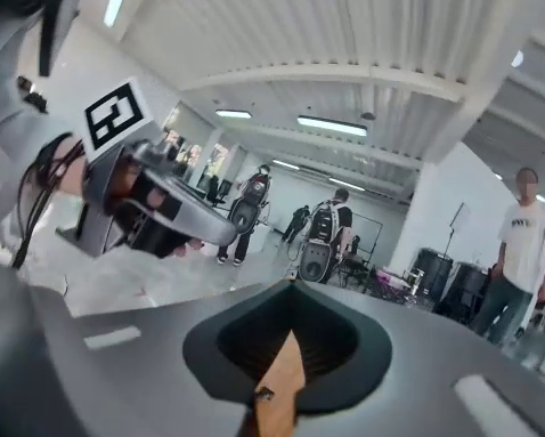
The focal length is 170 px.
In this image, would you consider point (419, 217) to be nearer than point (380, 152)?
Yes

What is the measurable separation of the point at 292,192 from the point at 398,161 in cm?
332.3

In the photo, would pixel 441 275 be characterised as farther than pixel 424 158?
No

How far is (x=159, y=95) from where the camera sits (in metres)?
3.51

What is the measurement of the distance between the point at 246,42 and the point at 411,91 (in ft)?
7.62

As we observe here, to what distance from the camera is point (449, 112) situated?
114.6cm

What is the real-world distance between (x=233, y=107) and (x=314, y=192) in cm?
343.2

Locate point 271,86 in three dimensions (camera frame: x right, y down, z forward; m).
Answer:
(-0.076, -2.322, 2.531)

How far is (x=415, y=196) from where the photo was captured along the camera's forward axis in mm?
2217

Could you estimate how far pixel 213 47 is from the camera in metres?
1.98

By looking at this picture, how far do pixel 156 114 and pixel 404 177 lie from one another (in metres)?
6.67

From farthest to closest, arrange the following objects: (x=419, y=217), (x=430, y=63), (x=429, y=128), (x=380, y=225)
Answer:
(x=380, y=225) → (x=419, y=217) → (x=429, y=128) → (x=430, y=63)

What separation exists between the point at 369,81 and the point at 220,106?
13.855 ft

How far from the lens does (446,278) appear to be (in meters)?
1.90

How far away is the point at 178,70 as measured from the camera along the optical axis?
298.6cm

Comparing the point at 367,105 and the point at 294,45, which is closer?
the point at 294,45

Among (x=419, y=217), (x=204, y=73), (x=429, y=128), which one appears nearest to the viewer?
(x=429, y=128)

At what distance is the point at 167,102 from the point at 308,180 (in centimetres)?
477.0

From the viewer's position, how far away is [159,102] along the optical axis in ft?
11.80

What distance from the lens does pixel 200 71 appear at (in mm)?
2816

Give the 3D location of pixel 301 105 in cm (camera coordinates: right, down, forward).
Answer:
(50.0, -210.7, 276.8)

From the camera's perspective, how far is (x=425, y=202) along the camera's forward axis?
2.11 m

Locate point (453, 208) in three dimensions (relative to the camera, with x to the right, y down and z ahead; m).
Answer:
(3.408, -0.077, 2.236)
